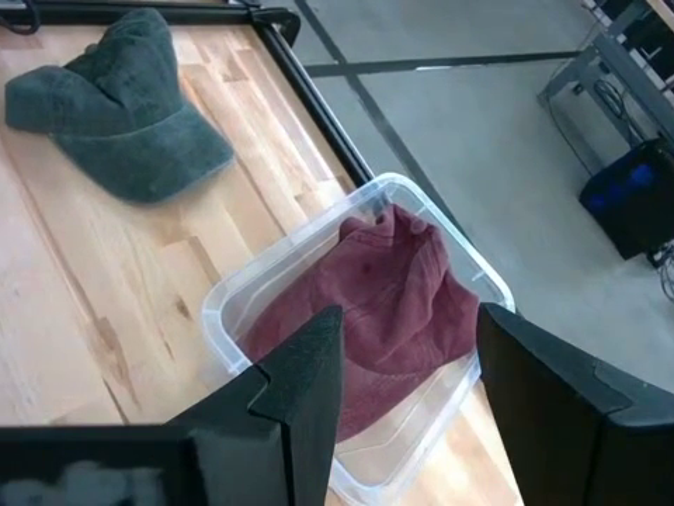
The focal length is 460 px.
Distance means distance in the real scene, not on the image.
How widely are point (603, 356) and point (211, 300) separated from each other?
222.0 centimetres

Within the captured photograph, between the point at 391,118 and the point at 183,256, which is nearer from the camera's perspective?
the point at 183,256

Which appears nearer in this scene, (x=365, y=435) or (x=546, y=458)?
(x=546, y=458)

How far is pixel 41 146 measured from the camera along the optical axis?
1.541ft

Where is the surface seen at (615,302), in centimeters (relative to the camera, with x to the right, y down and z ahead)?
(146.3, 26.2, 226.0)

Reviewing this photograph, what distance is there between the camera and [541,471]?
74 mm

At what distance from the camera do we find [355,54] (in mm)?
2264

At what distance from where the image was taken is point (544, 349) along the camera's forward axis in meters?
0.08

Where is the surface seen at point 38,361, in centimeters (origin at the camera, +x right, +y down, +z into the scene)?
(-23.9, 8.8, 38.7)

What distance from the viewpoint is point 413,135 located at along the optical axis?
2172 mm

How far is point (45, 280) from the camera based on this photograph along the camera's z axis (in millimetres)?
416

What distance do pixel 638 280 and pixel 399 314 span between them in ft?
8.67

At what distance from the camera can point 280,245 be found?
0.36 m

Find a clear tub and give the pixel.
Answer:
(233, 316)

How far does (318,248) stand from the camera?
40.8 cm

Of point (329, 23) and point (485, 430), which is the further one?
point (329, 23)

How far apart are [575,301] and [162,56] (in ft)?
7.09

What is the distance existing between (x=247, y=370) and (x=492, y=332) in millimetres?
52
